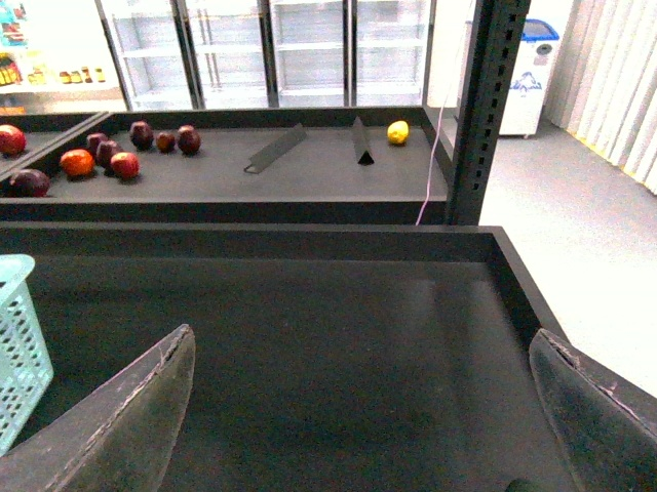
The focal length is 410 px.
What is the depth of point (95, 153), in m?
1.27
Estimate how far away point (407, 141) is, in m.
1.37
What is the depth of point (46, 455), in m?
0.06
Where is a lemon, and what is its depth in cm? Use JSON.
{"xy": [396, 133], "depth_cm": 132.7}
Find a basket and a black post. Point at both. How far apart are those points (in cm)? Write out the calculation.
Basket: at (20, 338), depth ≈ 49.4 cm
Black post: at (482, 112), depth ≈ 67.3 cm
Offset in the image plane ≈ 71.6 cm
Depth offset = 67.3 − 49.4 = 17.9 cm
Straight-line distance = √(offset in the image plane² + depth offset²) = √(71.6² + 17.9²) = 73.8 cm
